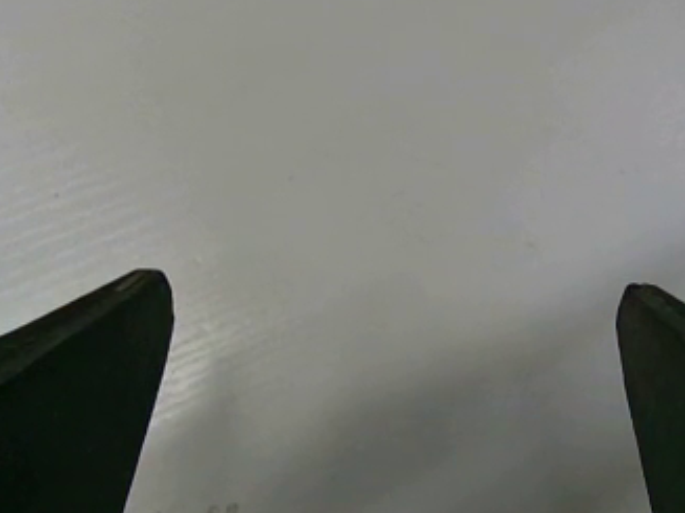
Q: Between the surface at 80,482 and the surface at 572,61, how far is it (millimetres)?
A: 221 mm
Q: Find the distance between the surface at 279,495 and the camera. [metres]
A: 0.243 m
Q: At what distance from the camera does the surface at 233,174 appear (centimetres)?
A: 25.9 cm
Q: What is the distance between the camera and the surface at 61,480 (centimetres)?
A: 11.4 cm
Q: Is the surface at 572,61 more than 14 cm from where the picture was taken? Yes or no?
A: yes
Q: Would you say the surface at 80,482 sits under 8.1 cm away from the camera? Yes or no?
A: no
